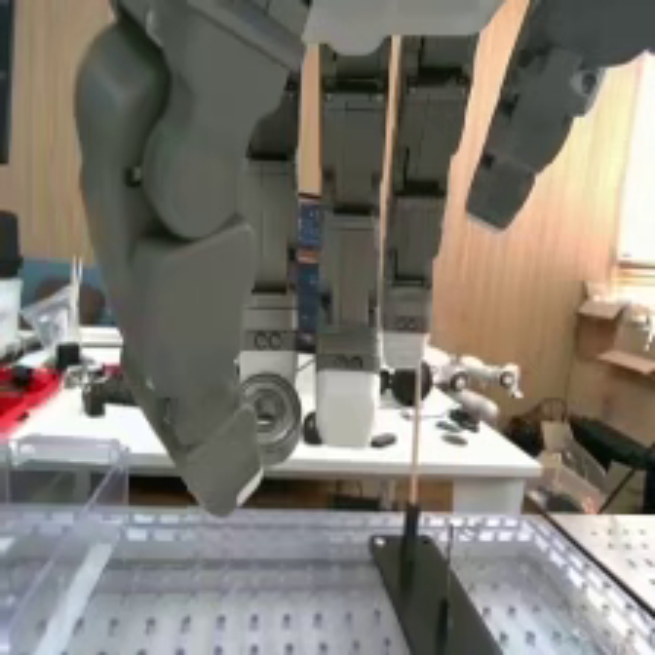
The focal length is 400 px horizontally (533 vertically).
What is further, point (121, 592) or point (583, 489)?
point (583, 489)

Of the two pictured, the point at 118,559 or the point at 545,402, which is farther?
the point at 545,402

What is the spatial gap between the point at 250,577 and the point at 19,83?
302.0 cm

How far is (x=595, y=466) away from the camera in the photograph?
7.334ft

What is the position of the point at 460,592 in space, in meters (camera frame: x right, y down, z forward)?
(0.113, 0.175, 0.348)

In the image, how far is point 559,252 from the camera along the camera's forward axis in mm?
3040

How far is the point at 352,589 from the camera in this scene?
344 mm

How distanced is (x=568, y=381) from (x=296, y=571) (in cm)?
335.8

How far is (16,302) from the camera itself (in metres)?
1.143

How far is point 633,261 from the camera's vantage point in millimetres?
2992

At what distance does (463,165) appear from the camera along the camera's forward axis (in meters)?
2.849

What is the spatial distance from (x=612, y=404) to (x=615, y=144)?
4.957ft

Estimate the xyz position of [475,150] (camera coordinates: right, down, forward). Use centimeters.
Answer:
(103.0, -95.0, 286.4)

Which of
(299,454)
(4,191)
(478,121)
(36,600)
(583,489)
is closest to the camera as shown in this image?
(36,600)

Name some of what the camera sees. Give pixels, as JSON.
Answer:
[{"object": "bearing", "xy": [273, 416]}]

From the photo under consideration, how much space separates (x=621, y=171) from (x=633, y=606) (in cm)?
351.2

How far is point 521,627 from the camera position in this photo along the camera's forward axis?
13.03 inches

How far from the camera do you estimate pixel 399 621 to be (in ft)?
1.034
